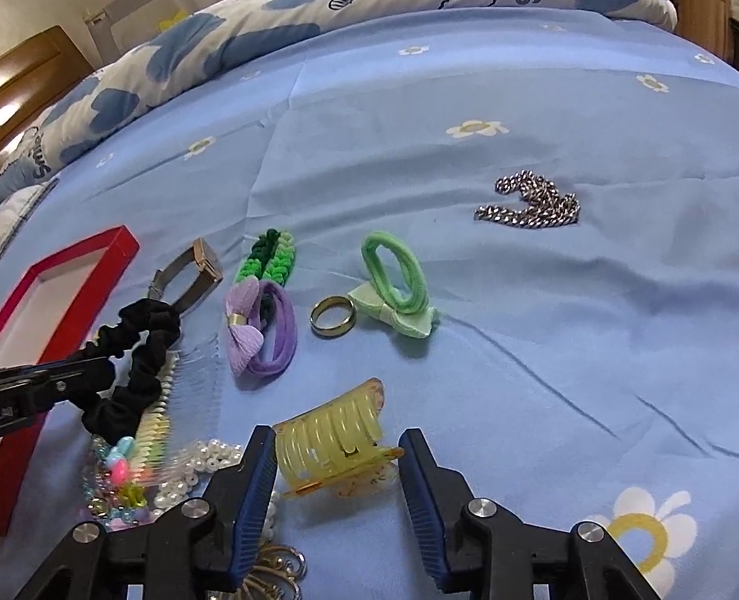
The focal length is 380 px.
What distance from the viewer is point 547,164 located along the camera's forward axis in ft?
0.766

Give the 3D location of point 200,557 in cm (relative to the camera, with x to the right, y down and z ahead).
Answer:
(-3.2, 4.9, 5.5)

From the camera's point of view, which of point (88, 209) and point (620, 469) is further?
point (88, 209)

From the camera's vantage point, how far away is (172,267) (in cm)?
25.0

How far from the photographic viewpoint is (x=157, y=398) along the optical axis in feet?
0.555

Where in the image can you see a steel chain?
(530, 210)

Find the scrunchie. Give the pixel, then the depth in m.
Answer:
[137, 385], 0.163 m

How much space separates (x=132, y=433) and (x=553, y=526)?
7.57 inches

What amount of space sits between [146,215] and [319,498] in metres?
0.340

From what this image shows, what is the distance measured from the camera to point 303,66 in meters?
0.543

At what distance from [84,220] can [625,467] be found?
588mm

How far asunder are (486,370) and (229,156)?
1.110ft

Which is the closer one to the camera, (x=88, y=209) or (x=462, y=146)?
(x=462, y=146)

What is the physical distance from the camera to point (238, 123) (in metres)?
0.423

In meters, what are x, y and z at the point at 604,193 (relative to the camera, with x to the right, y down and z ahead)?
(0.153, -0.072, 0.205)

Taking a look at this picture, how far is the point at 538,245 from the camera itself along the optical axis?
0.187 meters

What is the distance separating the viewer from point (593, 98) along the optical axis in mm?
295

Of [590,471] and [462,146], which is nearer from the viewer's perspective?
[590,471]

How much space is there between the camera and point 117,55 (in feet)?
3.830
